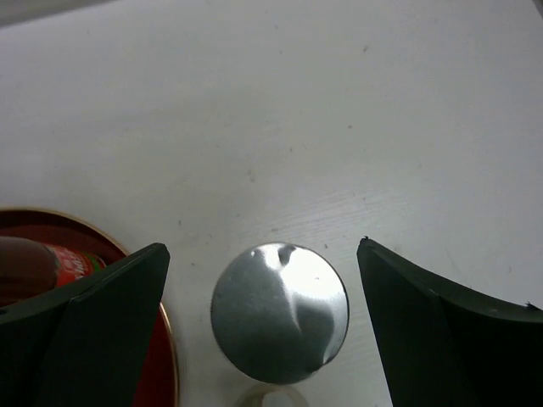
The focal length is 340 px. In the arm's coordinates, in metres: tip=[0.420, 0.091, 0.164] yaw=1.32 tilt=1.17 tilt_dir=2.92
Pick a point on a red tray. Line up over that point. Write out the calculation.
Red tray: pixel (47, 226)
Where the gripper would land: (261, 249)
Offset right in the image ≈ -0.204 m
Offset up in the image ≈ 0.047 m
Image right, in the arm's axes = (cos(yaw), sin(yaw)) = (cos(1.32), sin(1.32)) = (0.248, 0.969)
Image up, in the arm's axes = (-sin(yaw), cos(yaw)) = (-0.969, 0.248)
Move = offset right × image right + offset up × image up = -0.204 × (0.248, 0.969) + 0.047 × (-0.969, 0.248) = (-0.096, -0.186) m
New position = tip + move = (0.420, 0.091) + (-0.096, -0.186) = (0.324, -0.095) m
Distance to move = √((-0.096)² + (-0.186)²) = 0.209 m
Lined up already (within 0.02 m)? 0.209 ≥ 0.02, so no
